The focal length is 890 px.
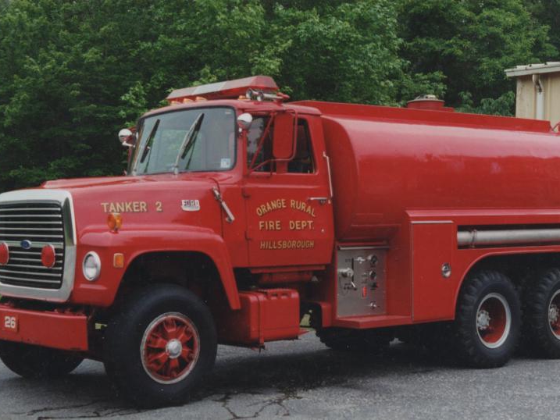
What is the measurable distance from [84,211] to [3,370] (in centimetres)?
298

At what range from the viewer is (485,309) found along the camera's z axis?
411 inches

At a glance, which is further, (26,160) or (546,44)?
(546,44)

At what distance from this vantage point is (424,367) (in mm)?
10148

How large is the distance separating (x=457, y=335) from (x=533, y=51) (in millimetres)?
32123

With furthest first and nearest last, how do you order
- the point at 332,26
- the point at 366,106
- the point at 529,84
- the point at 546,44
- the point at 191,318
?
the point at 546,44 > the point at 332,26 > the point at 529,84 > the point at 366,106 > the point at 191,318

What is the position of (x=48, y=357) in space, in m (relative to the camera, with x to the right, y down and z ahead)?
(-2.32, 1.49, 8.98)

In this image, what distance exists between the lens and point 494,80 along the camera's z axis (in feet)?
114

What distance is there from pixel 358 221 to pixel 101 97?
20.3 m

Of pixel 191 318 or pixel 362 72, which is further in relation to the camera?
pixel 362 72

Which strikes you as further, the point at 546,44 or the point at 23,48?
the point at 546,44

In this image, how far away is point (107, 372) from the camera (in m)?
7.40

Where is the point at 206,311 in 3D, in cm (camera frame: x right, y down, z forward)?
(-64, 89, 784)

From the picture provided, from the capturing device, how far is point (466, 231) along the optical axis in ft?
32.9

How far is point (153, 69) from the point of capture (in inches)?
1077

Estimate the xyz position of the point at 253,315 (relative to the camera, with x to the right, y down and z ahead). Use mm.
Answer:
(-243, 969, 8175)

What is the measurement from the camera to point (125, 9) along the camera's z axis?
29537 millimetres

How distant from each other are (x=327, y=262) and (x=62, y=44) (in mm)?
22060

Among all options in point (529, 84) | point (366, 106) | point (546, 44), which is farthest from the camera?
point (546, 44)

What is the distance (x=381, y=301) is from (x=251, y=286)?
5.43 feet

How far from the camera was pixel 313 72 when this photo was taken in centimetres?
2579

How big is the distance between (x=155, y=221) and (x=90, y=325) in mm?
1044

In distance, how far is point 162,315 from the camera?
24.8 feet
